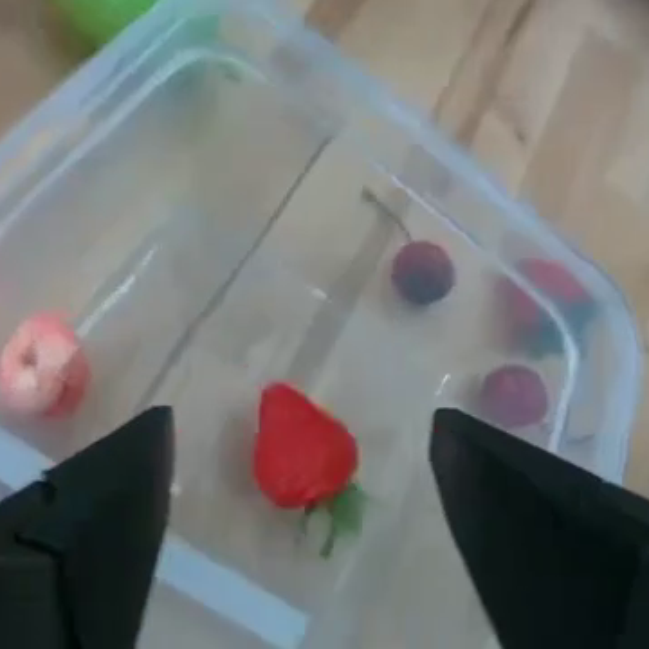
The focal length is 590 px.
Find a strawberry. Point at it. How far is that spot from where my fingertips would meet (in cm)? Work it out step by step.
Where the fingertips would meet: pixel (306, 432), depth ≈ 11.0 cm
Strawberry: pixel (303, 447), depth ≈ 16.8 cm
Ahead = object depth - fingertip depth = 16.8 - 11.0 = 5.8 cm
Right of the fingertips ≈ 0.5 cm
Down from the fingertips ≈ 1.5 cm
Distance = √(ahead² + right² + down²) = √(5.8² + 0.5² + 1.5²) = 6.0 cm
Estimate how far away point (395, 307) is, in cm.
23.1
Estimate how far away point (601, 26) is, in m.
0.358
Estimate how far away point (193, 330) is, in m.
0.198
